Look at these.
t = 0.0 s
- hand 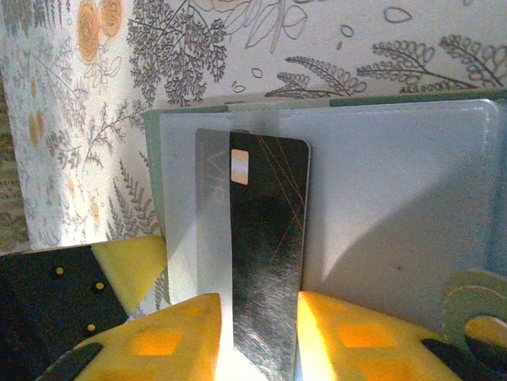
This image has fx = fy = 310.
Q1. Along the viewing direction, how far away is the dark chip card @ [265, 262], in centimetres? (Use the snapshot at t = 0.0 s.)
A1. Roughly 10.1 cm.

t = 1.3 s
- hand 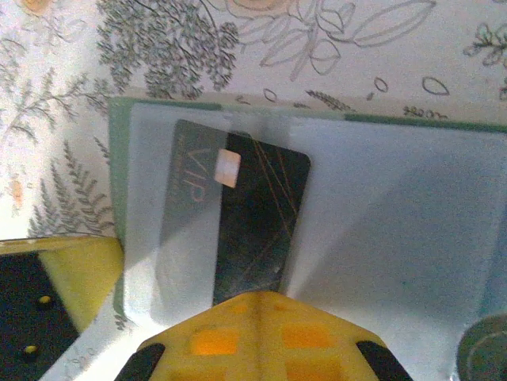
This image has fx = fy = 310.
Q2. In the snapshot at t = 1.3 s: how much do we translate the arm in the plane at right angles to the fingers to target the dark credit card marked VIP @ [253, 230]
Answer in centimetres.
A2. Left: 0.2 cm and up: 1.8 cm.

